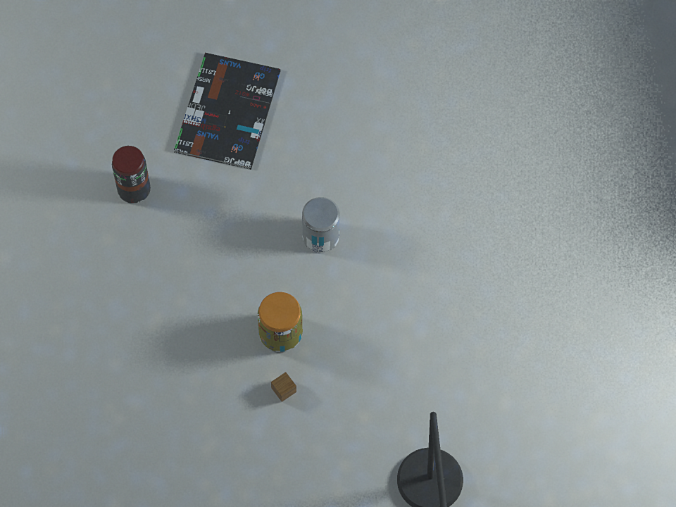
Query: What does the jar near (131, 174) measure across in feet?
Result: 0.2 feet
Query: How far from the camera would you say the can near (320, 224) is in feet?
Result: 11.8 feet
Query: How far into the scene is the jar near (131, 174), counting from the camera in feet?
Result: 11.8 feet
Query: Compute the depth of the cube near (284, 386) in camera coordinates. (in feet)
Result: 11.6 feet
